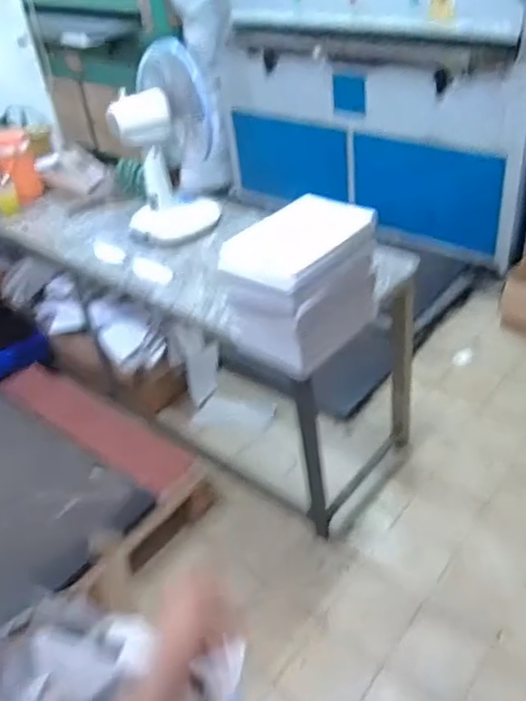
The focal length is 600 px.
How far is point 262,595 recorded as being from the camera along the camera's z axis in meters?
1.743

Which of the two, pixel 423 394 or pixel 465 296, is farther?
pixel 465 296

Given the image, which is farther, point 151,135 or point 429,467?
point 429,467

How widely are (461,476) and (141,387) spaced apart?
1188 mm

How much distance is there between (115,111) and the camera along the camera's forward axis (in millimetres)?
1714

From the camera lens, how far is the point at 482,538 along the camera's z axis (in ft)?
5.903

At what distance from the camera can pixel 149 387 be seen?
7.441ft

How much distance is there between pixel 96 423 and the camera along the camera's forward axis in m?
2.265

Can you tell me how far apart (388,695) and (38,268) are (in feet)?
6.132

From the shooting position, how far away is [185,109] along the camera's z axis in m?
1.773

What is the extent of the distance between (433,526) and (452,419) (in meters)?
0.480

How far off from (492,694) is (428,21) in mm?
2485

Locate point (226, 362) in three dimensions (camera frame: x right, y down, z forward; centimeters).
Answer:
(-14.1, 4.6, 240.6)

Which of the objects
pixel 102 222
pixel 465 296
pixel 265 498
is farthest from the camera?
pixel 465 296

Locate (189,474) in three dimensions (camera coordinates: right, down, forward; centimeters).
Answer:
(-23.7, 41.1, 201.3)

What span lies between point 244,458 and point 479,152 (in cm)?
175.8

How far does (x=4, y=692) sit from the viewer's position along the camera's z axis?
0.997 meters

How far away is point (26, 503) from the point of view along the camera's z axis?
5.723 feet

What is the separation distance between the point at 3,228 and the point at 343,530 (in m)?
1.687

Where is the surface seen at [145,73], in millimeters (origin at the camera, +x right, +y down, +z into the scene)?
(-340, -815, 1773)

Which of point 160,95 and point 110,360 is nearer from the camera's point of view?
point 160,95

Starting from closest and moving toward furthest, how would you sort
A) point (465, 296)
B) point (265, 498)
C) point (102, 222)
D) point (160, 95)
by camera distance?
point (160, 95)
point (265, 498)
point (102, 222)
point (465, 296)

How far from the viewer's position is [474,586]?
5.498 ft
